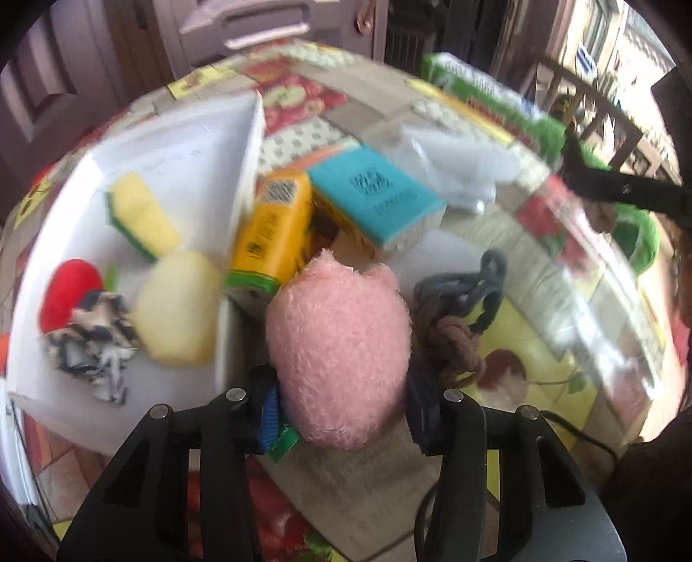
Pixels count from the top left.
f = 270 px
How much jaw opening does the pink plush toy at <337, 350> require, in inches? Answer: It measures about 2.0 in.
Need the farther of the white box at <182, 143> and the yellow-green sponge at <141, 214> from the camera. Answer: Looks like the white box.
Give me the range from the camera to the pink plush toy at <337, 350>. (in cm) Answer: Estimated at 7.9 cm.
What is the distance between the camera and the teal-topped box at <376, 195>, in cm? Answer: I'd estimate 13.1 cm.
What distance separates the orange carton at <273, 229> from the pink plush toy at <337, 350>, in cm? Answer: 6.4 cm or so.
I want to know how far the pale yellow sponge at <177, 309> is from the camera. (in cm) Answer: It's 12.2 cm away.
